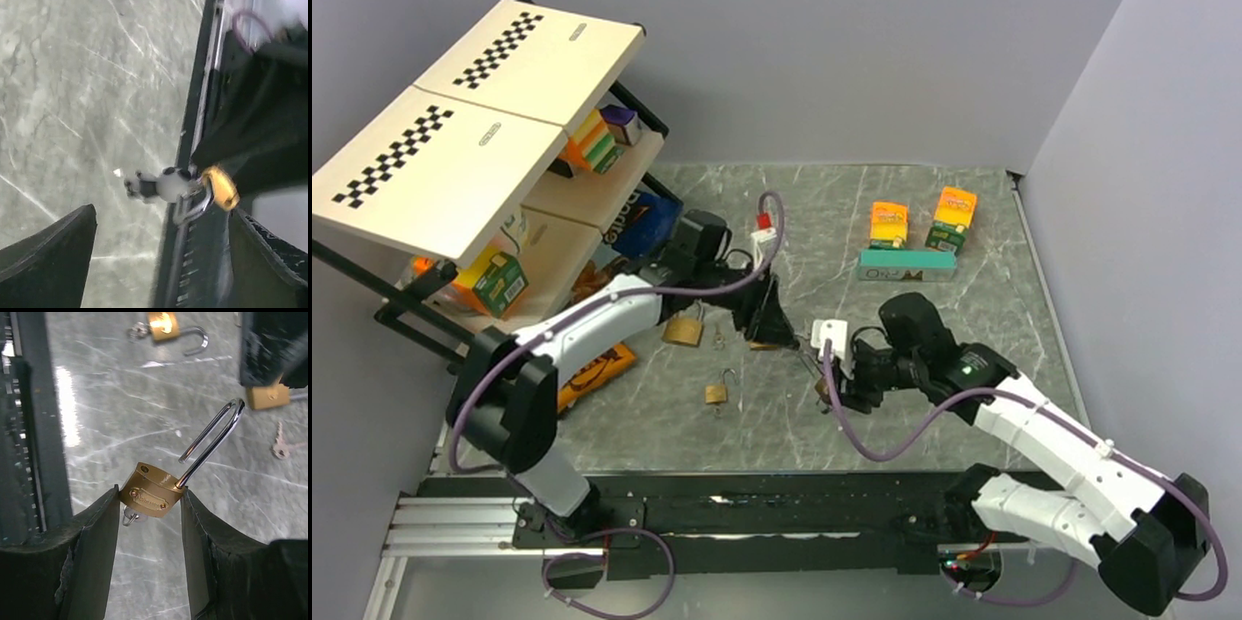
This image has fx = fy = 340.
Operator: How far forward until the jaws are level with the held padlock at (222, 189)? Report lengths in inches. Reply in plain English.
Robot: 2in along the approach axis.
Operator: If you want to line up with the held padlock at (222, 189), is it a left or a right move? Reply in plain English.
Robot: Right!
